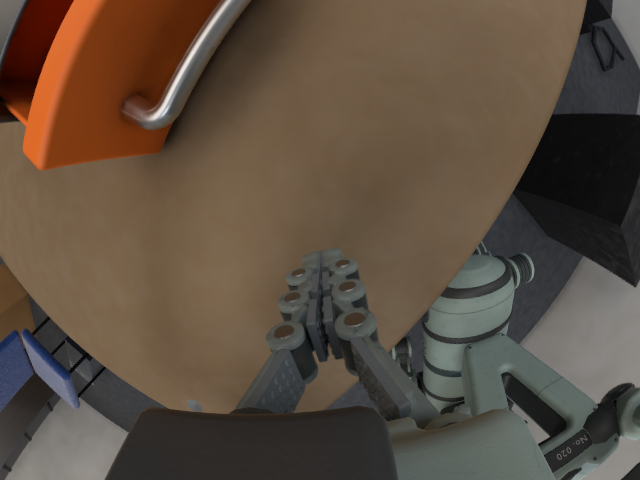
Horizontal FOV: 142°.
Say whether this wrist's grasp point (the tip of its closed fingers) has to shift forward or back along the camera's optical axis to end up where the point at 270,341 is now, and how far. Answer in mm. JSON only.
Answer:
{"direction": "back", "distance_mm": 62}

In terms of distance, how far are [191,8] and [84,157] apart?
10.8cm

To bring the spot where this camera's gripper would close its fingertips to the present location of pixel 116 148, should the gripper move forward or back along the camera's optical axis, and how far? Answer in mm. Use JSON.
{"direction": "back", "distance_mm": 26}

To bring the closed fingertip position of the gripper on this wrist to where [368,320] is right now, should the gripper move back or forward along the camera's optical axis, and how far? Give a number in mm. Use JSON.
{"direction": "back", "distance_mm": 63}

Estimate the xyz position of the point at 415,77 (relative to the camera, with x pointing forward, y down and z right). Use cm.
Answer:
(16.8, -12.9, 7.6)

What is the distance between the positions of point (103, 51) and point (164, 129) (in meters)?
0.099

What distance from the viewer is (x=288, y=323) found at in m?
0.095

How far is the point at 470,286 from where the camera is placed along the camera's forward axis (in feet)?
1.618

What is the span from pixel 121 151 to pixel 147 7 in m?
0.093

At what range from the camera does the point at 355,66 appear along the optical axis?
0.167 meters

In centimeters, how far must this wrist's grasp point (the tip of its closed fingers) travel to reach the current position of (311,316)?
5.2

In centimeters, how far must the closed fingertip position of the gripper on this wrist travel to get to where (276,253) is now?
8.3

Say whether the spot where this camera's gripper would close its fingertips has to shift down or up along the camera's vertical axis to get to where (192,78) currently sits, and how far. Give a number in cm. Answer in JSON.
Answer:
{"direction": "up", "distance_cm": 10.7}

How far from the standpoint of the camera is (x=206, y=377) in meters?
0.280

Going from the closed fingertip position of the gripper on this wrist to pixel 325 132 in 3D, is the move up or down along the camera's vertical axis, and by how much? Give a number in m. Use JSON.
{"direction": "up", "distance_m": 0.104}

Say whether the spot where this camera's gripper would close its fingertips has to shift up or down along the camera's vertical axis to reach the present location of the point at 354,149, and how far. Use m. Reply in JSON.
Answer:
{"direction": "up", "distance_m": 0.092}

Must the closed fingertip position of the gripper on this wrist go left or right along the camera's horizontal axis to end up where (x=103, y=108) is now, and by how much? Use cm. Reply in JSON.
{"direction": "left", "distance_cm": 12.0}

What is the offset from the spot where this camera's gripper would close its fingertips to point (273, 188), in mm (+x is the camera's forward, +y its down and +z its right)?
(53, -63, -40)

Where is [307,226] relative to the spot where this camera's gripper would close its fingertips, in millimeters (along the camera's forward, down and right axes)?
(63, -33, -13)

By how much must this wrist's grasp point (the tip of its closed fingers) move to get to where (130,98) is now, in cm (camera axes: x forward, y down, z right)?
(-4.3, -10.4, -11.2)
